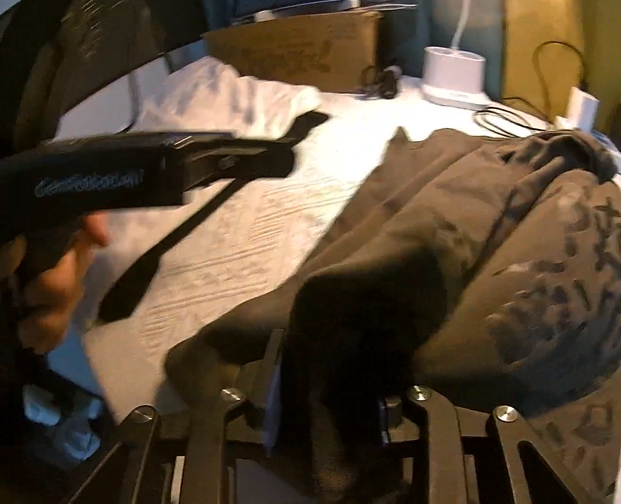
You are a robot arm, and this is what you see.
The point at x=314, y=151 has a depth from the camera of 283 mm.
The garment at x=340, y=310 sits 95 mm from the camera.
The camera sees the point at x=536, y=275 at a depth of 109 mm.
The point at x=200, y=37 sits 419 mm from the camera.
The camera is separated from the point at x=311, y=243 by 201 mm.
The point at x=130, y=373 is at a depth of 151 mm.
